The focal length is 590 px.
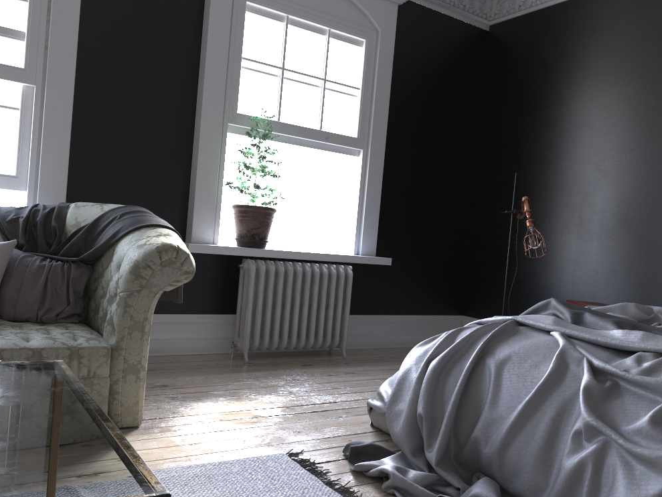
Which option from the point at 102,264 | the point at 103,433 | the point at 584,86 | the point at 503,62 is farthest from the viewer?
the point at 503,62

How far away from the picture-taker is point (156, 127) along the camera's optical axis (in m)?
4.62

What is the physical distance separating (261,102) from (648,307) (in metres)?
3.28

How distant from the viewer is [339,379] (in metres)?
4.42

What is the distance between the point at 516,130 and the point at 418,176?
3.68ft

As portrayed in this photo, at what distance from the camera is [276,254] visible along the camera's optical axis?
4.92 metres

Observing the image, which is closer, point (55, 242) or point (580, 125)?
point (55, 242)

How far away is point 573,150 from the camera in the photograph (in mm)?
5569

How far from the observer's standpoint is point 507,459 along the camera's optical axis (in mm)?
2437

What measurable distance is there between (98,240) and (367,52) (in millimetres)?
3236

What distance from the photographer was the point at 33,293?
3198 mm

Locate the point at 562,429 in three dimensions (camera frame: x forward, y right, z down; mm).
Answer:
(2346, 919, 716)

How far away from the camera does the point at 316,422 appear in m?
3.34

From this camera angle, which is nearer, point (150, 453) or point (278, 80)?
point (150, 453)

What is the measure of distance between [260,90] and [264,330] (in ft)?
6.55

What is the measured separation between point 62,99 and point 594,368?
3.71m

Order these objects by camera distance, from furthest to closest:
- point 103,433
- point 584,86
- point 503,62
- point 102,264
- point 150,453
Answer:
1. point 503,62
2. point 584,86
3. point 102,264
4. point 150,453
5. point 103,433

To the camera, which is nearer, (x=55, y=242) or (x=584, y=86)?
(x=55, y=242)

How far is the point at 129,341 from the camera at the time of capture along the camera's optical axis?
9.65 ft

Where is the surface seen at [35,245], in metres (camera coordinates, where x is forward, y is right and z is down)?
(3.50, -1.74, -0.02)

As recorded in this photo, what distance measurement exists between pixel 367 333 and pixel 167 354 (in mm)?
2003

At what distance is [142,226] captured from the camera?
330cm

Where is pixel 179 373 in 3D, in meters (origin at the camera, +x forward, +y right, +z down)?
(4.18, -1.07, 0.88)
